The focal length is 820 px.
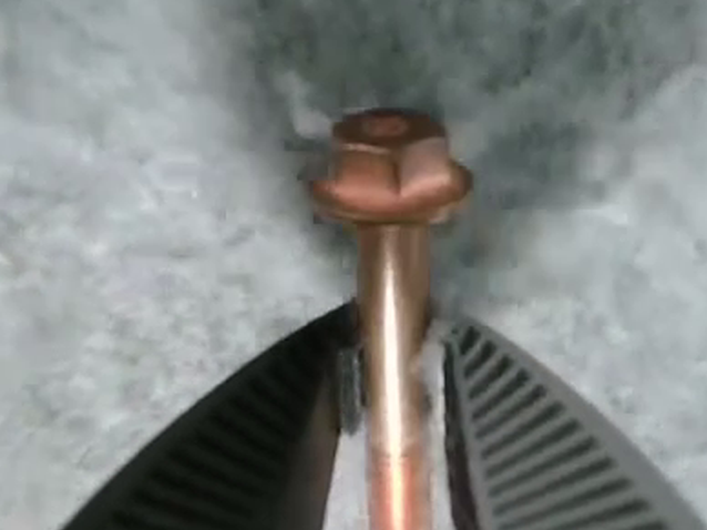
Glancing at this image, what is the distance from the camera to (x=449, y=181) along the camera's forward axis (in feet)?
0.341

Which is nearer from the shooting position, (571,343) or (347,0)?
(347,0)

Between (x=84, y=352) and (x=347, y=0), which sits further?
(x=84, y=352)

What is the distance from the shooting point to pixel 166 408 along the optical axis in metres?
0.135

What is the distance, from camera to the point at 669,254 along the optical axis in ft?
0.412

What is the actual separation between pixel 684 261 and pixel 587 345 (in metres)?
0.020

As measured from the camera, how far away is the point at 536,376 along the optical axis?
0.108m

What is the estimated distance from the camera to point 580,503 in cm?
8.7

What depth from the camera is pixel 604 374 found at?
0.136 m

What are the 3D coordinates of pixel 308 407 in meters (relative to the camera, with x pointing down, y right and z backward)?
(0.018, -0.006, -0.109)

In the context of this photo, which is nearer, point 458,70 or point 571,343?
point 458,70

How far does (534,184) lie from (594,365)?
35 millimetres

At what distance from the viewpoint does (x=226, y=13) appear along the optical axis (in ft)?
0.346

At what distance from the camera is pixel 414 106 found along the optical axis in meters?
0.113

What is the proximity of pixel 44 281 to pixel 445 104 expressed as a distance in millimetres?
63

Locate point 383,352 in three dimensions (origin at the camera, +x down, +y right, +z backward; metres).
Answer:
(0.012, 0.004, -0.117)

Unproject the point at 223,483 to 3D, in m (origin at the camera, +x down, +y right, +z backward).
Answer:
(0.025, -0.015, -0.096)

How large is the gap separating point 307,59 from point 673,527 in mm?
71

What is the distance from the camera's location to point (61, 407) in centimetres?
13.3

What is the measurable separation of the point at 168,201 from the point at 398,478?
53 millimetres

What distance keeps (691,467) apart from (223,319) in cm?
8.7
